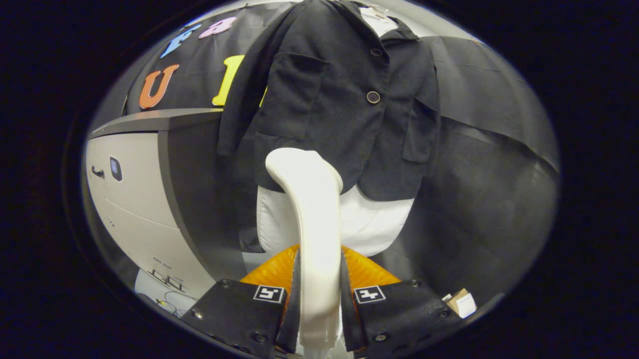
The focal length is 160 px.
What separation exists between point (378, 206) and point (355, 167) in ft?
0.36

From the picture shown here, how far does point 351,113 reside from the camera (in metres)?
0.23

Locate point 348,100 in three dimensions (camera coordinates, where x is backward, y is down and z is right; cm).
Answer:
(-21.7, -14.5, 3.7)

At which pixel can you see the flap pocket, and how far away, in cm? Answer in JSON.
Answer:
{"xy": [294, 94], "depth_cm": 19.8}

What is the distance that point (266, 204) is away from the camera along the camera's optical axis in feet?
0.75

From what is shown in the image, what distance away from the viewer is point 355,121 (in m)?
0.23

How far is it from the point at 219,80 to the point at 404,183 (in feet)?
2.70

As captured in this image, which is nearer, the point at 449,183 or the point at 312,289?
the point at 312,289

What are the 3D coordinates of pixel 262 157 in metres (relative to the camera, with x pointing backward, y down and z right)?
(-0.216, -0.041, -0.087)

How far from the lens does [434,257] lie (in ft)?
1.69

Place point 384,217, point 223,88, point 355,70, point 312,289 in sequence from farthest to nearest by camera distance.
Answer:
1. point 223,88
2. point 384,217
3. point 355,70
4. point 312,289

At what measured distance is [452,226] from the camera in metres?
0.46

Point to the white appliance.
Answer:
[135, 199]

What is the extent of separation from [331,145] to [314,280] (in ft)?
0.66

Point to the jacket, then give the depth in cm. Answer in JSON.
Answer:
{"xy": [344, 99], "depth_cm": 21.6}

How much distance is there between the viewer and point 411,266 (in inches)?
25.12

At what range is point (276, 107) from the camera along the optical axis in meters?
0.20

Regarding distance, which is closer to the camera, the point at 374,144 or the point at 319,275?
the point at 319,275

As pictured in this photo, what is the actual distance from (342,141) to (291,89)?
0.395 feet

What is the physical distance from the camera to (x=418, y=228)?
630mm

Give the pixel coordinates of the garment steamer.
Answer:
(312, 219)
